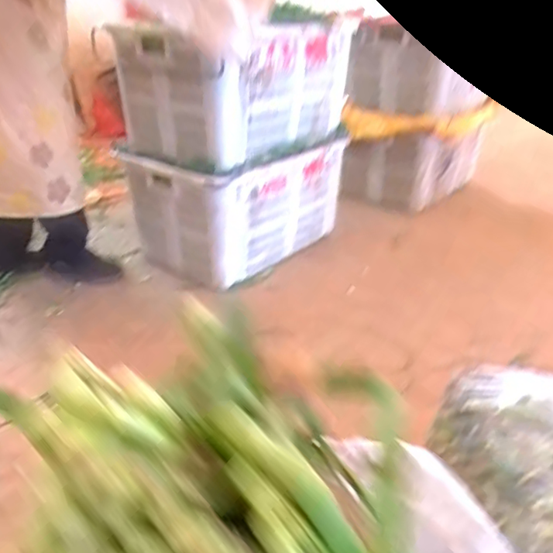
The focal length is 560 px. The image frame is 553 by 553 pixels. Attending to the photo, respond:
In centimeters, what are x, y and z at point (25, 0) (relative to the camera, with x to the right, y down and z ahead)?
(-56.3, -61.9, 126.4)

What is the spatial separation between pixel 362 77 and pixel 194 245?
0.905m

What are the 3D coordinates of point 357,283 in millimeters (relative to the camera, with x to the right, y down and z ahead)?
(233, 21, 1624)

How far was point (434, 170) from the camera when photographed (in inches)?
81.84

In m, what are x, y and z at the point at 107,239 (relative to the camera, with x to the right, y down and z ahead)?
(-0.599, -0.130, 1.995)

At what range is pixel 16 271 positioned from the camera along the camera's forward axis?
1.574 metres

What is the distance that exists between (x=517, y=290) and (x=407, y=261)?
1.069 ft

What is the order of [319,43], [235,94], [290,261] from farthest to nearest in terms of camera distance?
1. [290,261]
2. [319,43]
3. [235,94]

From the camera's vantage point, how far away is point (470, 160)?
90.95 inches

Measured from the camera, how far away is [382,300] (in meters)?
1.565

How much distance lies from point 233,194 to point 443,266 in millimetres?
696

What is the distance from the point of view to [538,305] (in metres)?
1.544

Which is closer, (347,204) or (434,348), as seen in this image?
(434,348)

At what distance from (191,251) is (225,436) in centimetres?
153.5

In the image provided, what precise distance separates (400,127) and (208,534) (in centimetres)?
202.8

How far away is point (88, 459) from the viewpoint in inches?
4.91

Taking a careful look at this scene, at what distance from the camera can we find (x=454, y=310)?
152.7 cm

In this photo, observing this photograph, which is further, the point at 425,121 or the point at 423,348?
the point at 425,121

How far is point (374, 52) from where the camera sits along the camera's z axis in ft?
6.400

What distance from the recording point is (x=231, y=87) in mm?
1324

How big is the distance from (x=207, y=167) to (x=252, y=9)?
16.92 inches

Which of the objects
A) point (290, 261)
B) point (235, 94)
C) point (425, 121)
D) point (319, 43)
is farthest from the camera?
point (425, 121)

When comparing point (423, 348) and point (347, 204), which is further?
point (347, 204)
